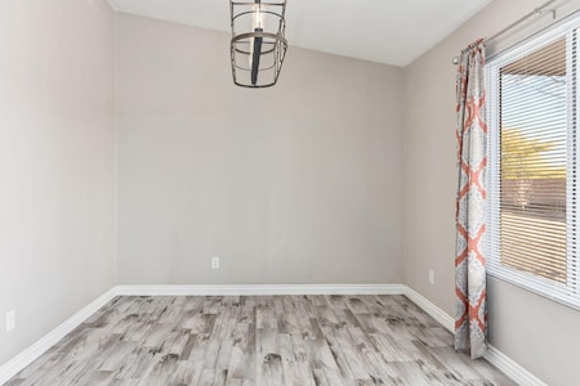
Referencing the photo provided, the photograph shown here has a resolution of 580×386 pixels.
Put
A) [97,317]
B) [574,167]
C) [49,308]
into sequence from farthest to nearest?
1. [97,317]
2. [49,308]
3. [574,167]

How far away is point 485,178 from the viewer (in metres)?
3.42

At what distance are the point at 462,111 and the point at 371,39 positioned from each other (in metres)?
1.41

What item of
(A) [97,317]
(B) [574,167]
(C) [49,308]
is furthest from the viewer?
(A) [97,317]

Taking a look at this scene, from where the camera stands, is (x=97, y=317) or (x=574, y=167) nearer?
(x=574, y=167)

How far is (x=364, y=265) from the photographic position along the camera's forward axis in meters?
5.28

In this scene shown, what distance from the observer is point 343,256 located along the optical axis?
5245mm

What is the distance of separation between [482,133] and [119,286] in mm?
3995

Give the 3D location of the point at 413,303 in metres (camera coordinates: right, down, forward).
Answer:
(1.30, 1.17, 4.92)

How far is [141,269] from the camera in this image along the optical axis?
498cm

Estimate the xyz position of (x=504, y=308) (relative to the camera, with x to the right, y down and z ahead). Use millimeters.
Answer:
(1473, 794, 3235)

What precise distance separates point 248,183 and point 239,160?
0.29 meters

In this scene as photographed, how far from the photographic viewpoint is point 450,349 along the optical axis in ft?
11.8

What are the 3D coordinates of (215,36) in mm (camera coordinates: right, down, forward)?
(-863, -1811, 5016)

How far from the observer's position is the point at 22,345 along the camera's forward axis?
2.98 meters

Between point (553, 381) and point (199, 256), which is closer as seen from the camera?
point (553, 381)

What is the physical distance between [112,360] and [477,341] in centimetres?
262

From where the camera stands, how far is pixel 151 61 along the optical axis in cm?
494

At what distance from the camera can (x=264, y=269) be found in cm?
514

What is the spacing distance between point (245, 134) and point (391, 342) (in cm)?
269

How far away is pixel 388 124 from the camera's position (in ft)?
17.2

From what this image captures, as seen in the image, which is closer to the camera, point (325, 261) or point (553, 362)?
point (553, 362)

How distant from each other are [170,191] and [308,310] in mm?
2022
